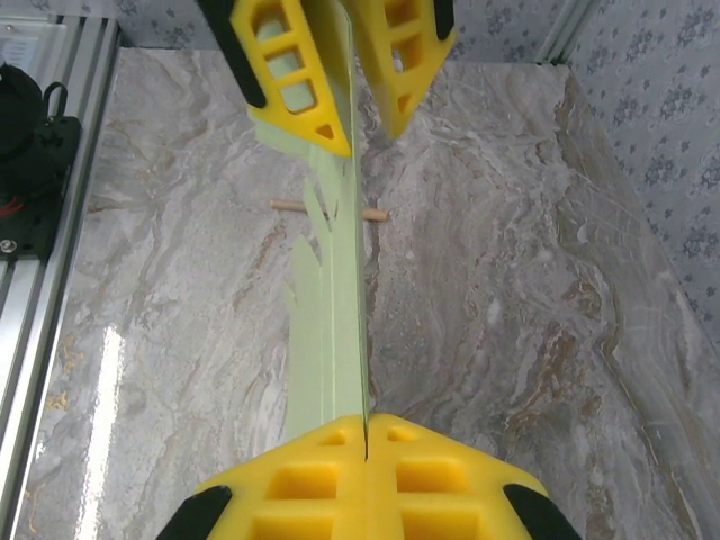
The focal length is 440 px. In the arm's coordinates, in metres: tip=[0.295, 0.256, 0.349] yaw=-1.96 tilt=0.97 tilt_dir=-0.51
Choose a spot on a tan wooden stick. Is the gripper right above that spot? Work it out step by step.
Tan wooden stick: at (374, 214)
Going straight down, the gripper lands at: (301, 501)
Error right in the image ~ 0.070 m
Error up in the image ~ 0.306 m
Image right, in the arm's axes = (cos(yaw), sin(yaw)) = (cos(-1.96), sin(-1.96)) = (-0.379, -0.925)
Image up, in the arm's axes = (-sin(yaw), cos(yaw)) = (0.925, -0.379)
Move = error right * image right + error up * image up = 0.070 * (-0.379, -0.925) + 0.306 * (0.925, -0.379) = (0.257, -0.181) m
New position = tip + move = (0.295, 0.256) + (0.257, -0.181) = (0.552, 0.075) m
Length of the move = sqrt(0.257**2 + (-0.181)**2) = 0.314 m
Lined up (within 0.02 m)? 0.314 >= 0.02, so no
